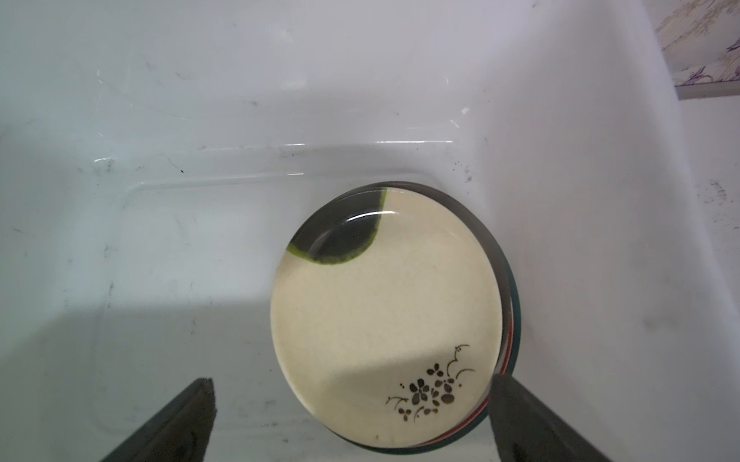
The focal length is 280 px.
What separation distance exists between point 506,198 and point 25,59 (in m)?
0.34

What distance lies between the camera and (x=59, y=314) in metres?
0.22

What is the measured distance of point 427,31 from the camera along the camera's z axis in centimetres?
17.4

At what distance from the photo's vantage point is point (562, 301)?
0.18 metres

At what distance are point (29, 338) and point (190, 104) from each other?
0.696ft

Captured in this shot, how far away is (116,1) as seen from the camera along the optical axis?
0.14 metres

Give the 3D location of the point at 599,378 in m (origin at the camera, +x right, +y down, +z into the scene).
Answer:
(0.122, 0.074, 0.159)

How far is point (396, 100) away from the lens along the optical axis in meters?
0.22

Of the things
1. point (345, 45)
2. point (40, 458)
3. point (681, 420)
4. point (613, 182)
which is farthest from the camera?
point (40, 458)

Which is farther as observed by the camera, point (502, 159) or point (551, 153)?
point (502, 159)

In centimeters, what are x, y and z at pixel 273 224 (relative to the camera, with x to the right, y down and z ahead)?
(-8.9, -0.6, 25.5)

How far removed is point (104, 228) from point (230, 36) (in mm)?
204

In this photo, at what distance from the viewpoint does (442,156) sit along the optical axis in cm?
27.4

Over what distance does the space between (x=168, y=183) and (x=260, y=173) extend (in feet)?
0.29

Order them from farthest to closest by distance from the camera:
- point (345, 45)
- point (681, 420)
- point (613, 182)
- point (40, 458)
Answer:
point (40, 458) → point (345, 45) → point (613, 182) → point (681, 420)

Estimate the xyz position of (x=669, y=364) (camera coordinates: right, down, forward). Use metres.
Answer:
(0.125, 0.053, 0.127)

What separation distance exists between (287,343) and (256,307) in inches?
3.13

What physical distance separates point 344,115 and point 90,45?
0.547 ft

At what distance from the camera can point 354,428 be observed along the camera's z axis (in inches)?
6.55

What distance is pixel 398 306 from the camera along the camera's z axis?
189 mm

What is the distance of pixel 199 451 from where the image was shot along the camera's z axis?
0.08 meters

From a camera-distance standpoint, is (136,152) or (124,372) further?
(136,152)
